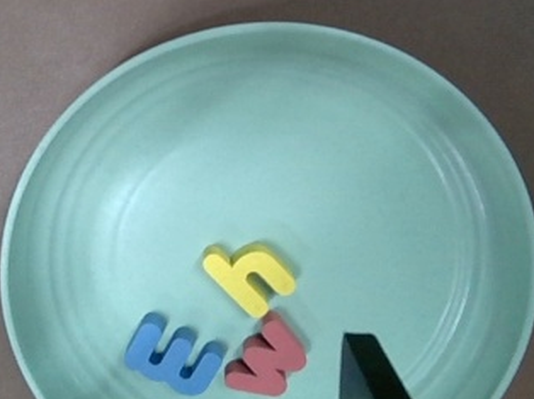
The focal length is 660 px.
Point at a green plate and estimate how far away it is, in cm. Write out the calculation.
Pixel: (323, 124)
Endpoints: (35, 394), (495, 133)
Apparent size = sqrt((495 - 35)^2 + (394 - 133)^2) = 529 px
Actual size ≈ 19.7 cm
Distance from the camera = focal length * actual size / apparent size = 660 * 19.7 / 529 = 24.6 cm
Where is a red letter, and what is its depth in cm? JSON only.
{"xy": [266, 357], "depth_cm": 26.8}
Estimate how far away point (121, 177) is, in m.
0.259
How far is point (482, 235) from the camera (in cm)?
25.0
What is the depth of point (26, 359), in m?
0.253
